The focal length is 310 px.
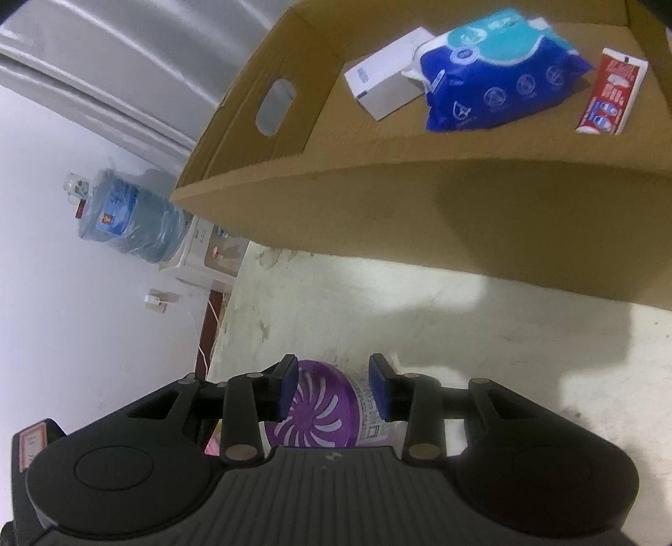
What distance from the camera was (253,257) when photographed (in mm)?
318

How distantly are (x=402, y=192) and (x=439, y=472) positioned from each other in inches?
3.43

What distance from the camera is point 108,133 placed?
23.82 inches

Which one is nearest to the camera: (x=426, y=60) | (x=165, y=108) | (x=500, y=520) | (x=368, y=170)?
(x=500, y=520)

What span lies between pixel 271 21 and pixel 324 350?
1.717 feet

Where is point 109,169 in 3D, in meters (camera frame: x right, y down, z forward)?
(-0.728, -0.372, 0.762)

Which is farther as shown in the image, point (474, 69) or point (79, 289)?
point (79, 289)

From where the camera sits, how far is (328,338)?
223 mm

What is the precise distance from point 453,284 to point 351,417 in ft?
0.332

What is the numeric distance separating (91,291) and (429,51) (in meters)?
1.171

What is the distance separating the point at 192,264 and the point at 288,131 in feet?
2.765

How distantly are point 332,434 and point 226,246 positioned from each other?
3.604 feet

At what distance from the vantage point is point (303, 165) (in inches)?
4.49

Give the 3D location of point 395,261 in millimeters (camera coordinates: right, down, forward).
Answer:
(39, -15, 200)

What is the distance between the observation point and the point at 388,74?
0.218m

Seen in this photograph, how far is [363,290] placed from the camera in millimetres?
217

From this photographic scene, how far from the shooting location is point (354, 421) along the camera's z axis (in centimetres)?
11.7

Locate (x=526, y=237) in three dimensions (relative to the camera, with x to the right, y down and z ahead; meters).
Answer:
(0.071, -0.018, 0.099)

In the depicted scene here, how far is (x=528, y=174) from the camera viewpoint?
0.066 meters

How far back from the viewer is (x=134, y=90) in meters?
0.457

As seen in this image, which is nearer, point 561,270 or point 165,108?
point 561,270

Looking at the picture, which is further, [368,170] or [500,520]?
[368,170]

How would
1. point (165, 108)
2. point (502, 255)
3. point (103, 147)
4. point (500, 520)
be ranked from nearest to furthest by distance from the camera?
point (500, 520) < point (502, 255) < point (165, 108) < point (103, 147)
